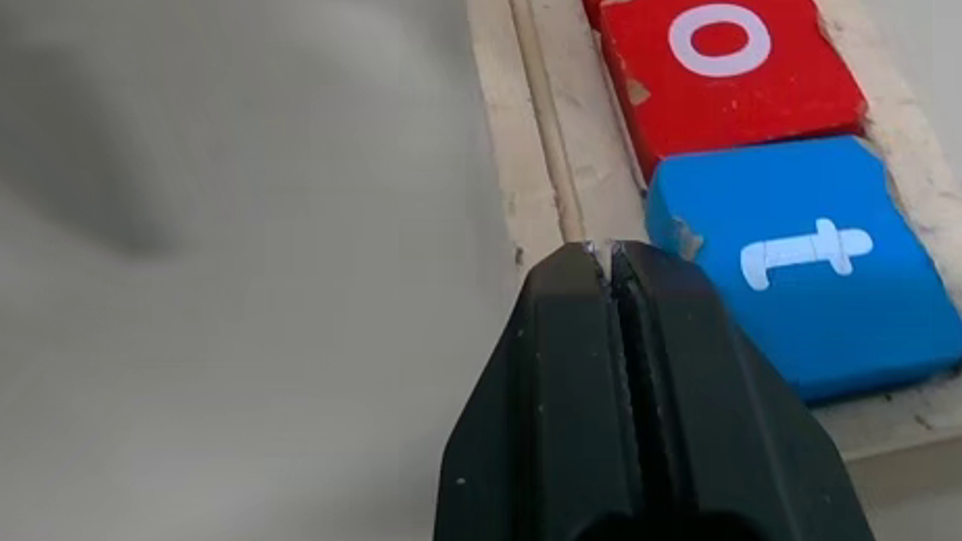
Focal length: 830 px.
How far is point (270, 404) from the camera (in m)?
0.10
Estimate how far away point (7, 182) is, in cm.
12.6
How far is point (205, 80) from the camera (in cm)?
13.4
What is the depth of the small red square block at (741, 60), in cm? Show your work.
Real size ≈ 3.0 cm
Edge pixels: (615, 87), (827, 42)
Size in pixels = √((827 − 615)² + (87 − 42)²) = 217 px
Distance from the camera = focal length × real size ÷ size in pixels = 830 × 3.0 ÷ 217 = 11.5 cm
